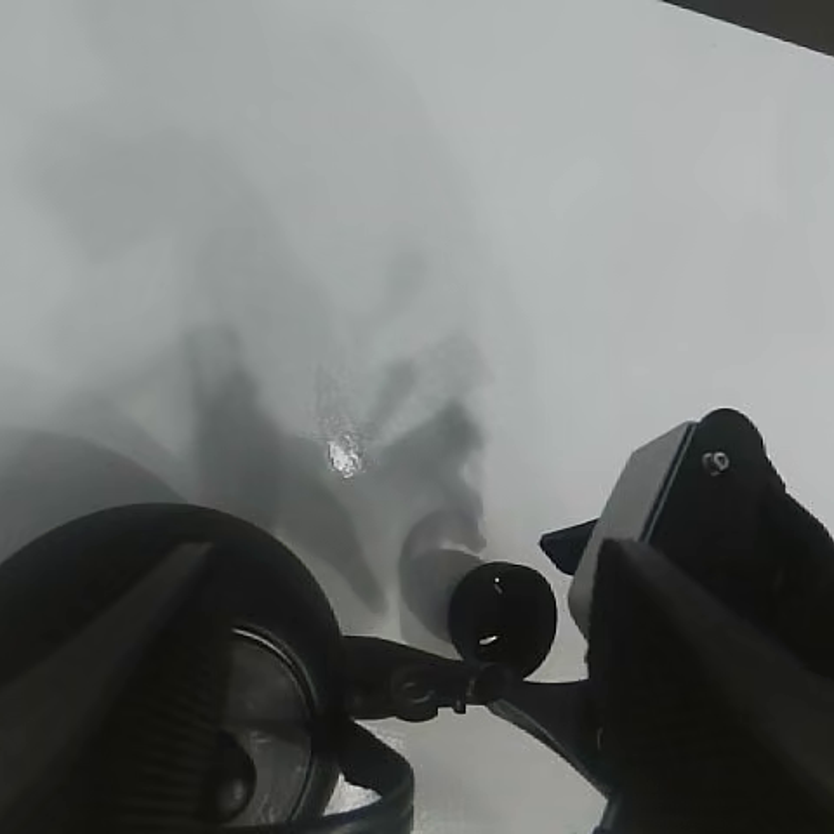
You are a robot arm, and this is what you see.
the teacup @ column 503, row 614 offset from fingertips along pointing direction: 9 in
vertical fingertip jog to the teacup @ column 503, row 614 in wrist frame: down 6 in
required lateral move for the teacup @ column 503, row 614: right
